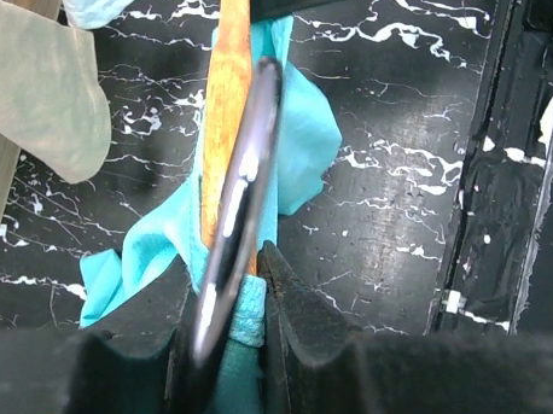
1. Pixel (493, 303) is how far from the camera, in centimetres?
47.7 cm.
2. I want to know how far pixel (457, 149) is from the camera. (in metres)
0.486 m.
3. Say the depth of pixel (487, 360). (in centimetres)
3.4 cm.
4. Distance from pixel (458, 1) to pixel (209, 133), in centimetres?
48.7 cm.
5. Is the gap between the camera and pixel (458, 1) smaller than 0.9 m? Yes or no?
Yes.
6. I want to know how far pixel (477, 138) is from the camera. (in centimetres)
48.7 cm.
